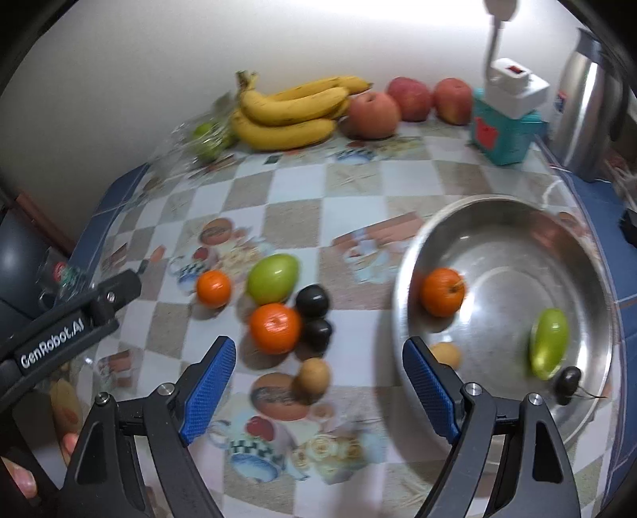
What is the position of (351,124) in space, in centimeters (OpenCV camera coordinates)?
(4.6, -20.3, 28.4)

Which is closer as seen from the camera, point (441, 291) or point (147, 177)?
point (441, 291)

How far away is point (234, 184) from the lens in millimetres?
310

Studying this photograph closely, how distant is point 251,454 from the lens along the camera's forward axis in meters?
0.157

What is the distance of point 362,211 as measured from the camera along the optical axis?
239 millimetres

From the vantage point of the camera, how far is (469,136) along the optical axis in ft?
0.878

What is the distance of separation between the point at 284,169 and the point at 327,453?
1.034ft

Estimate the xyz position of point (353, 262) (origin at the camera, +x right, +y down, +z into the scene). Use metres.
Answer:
(0.032, -0.010, 0.217)

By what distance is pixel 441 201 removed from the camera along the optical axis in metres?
0.225

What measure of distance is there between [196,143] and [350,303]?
0.352 m

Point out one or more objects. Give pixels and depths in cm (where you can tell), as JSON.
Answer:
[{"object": "table", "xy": [350, 223], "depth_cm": 23.6}, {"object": "bowl", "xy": [573, 246]}]

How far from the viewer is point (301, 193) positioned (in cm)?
26.9

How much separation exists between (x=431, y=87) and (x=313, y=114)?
23.1 centimetres

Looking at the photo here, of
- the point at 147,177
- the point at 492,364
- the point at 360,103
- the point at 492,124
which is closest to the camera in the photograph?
the point at 492,364

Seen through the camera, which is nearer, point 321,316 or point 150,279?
point 321,316

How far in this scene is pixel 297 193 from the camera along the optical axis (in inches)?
10.67

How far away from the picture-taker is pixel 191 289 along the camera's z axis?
24.9cm

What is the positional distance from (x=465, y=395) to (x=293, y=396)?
0.143 meters
